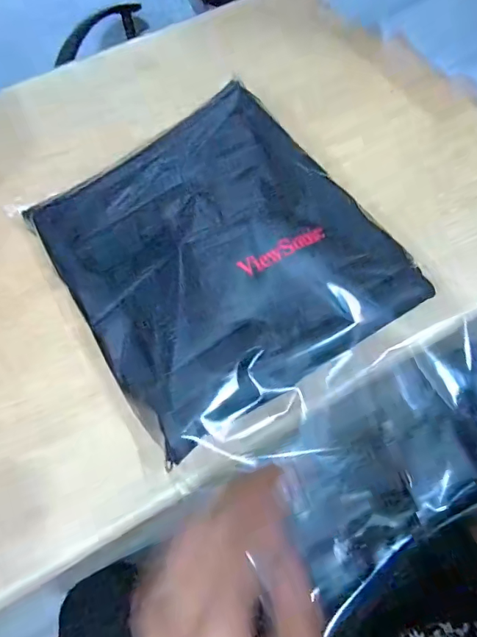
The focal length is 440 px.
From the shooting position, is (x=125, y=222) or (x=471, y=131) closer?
(x=125, y=222)

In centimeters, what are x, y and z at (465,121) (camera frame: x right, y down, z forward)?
(26.5, -22.9, 48.7)

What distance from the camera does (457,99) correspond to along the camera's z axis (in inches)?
19.66

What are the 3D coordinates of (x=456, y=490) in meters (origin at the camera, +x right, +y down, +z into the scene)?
(0.170, 0.133, 0.335)

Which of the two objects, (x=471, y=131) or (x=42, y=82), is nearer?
(x=471, y=131)

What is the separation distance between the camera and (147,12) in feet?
3.531

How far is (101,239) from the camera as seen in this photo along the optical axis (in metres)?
0.420

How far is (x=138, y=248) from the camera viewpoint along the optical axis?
40.4 centimetres

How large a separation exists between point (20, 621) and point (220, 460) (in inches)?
44.96

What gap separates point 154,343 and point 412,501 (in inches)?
9.34

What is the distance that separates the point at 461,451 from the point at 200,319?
23.1 cm

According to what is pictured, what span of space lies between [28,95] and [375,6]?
47.5 cm

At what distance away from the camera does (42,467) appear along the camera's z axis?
37.4cm

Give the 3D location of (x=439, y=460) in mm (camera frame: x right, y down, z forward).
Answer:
(160, 112, 343)

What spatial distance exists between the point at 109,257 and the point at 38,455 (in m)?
0.175

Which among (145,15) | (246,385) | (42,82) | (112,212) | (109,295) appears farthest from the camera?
(145,15)

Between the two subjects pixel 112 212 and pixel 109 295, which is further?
pixel 112 212

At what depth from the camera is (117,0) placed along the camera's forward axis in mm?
1039

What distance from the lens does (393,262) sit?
1.220ft

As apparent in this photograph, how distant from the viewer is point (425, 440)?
0.349 metres

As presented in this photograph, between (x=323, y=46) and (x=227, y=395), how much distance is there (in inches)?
22.38

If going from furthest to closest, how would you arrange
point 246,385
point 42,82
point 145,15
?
point 145,15, point 42,82, point 246,385

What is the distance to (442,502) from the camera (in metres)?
0.337
